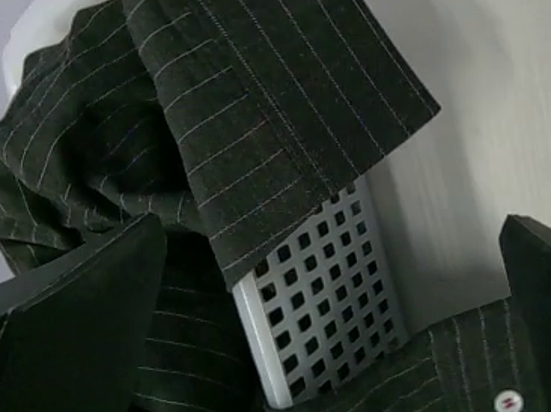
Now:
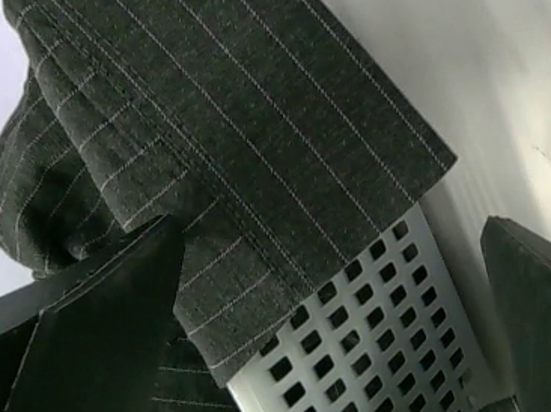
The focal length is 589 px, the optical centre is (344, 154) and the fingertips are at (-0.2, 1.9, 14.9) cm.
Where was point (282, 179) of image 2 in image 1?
[317, 111]
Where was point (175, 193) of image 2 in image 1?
[234, 111]
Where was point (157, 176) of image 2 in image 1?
[222, 96]
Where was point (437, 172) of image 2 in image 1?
[426, 116]
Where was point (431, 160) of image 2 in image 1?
[424, 107]
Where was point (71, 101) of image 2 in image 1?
[162, 32]
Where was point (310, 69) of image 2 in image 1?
[345, 37]
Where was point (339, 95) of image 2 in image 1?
[362, 57]
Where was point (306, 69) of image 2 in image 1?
[342, 36]
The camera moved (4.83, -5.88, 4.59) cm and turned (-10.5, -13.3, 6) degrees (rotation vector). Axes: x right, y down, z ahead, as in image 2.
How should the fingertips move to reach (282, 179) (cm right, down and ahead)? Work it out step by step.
Match in image 1: (317, 111)
Lens distortion: small
Without the rotation = (317, 111) rotated by (10.5, 13.3, -6) degrees = (446, -6)
Parallax in y = -6 - 179 = -185 px
Pixels from centre = -6 - 154 = -160 px
Depth = (focal length * move down - pixels from centre * move ahead) / parallax = (589 * (-5.88) - (-160) * 4.59) / (-185) = (-3463.32 - (-734.4)) / (-185) = -2728.92 / (-185) = 14.8 cm
Right of the camera = (x - centre x) * depth / focal length = (282 - 344) * 14.8 / 589 = -1.6 cm
Down from the camera = (y - centre y) * depth / focal length = (179 - 154) * 14.8 / 589 = 0.6 cm
From the fingertips = (right, down, depth) - fingertips = (-1.6, 0.6, 14.8) - (-0.2, 1.9, 14.9) = (-1.4, -1.3, -0.1) cm
Is that point where the fingertips would close? maybe
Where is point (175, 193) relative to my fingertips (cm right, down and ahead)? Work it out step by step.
Match in image 1: (234, 111)
Lens distortion: small
Without the rotation = (234, 111) rotated by (10.5, 13.3, -6) degrees = (361, 6)
Parallax in y = 6 - 193 = -187 px
Pixels from centre = 6 - 154 = -148 px
Depth = (focal length * move down - pixels from centre * move ahead) / parallax = (589 * (-5.88) - (-148) * 4.59) / (-187) = (-3463.32 - (-679.32)) / (-187) = -2784 / (-187) = 14.9 cm
Right of the camera = (x - centre x) * depth / focal length = (175 - 344) * 14.9 / 589 = -4.3 cm
Down from the camera = (y - centre y) * depth / focal length = (193 - 154) * 14.9 / 589 = 1.0 cm
From the fingertips = (right, down, depth) - fingertips = (-4.3, 1.0, 14.9) - (-0.2, 1.9, 14.9) = (-4.1, -0.9, 0.0) cm
Is that point where the fingertips would close? maybe
